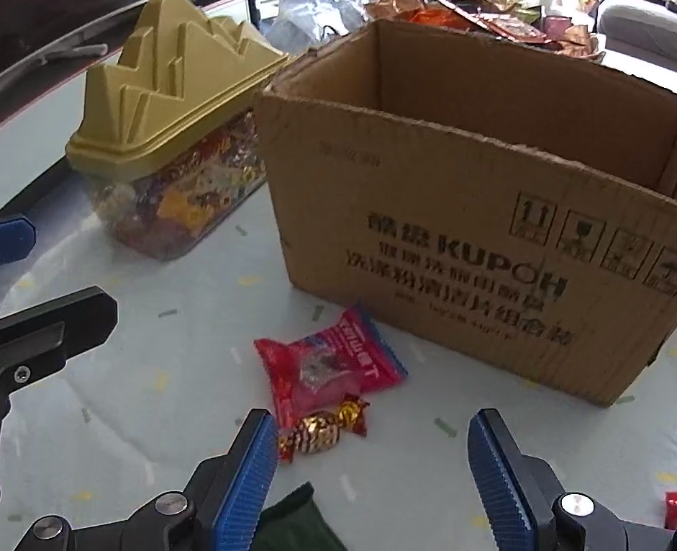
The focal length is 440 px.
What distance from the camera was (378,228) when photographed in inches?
8.87

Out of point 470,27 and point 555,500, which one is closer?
point 555,500

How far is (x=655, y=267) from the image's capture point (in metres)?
0.148

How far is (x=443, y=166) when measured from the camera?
177mm

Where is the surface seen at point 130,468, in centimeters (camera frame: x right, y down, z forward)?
(-12.6, 11.2, 22.6)

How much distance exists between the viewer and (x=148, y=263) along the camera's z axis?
0.347 meters

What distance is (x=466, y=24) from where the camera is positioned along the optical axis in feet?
1.379

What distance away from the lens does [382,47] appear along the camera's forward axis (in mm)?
299

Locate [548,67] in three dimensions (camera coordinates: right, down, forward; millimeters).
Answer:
(133, -138, 243)

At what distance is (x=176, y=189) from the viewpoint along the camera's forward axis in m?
0.324

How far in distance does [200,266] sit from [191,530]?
11.11 inches

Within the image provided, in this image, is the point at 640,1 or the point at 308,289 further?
the point at 640,1

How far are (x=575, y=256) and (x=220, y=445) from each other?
0.688 feet

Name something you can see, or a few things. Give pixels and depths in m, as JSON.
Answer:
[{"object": "gold-and-red candy", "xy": [324, 430], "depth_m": 0.221}, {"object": "red packet", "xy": [328, 372], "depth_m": 0.240}]

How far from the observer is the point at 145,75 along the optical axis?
0.952 feet

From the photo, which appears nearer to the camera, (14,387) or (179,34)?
(14,387)

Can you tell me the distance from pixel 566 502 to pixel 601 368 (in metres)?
0.167

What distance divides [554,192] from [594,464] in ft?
0.524
